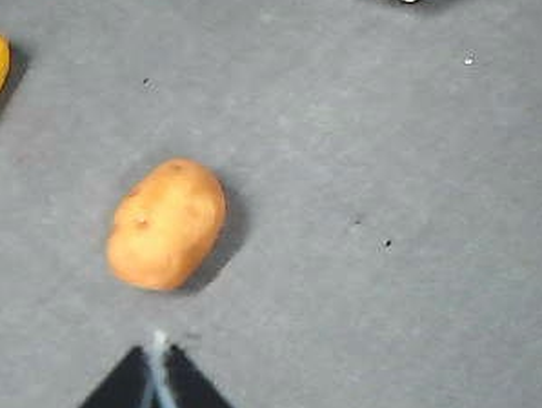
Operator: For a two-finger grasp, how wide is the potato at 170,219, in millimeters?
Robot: 62 mm
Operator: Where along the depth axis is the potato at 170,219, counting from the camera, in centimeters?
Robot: 49 cm
